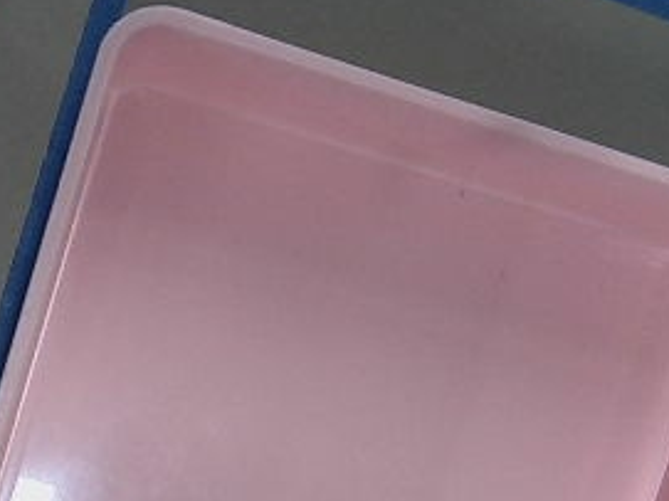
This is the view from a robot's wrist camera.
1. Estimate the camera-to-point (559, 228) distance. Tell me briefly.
That's 39.9 centimeters.
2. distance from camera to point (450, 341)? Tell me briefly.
Depth: 39.3 centimeters.
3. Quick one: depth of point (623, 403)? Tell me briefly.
It's 41.2 centimeters away.
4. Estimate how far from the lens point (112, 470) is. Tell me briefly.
That's 36.7 centimeters.
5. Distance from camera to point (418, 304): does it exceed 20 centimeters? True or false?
true
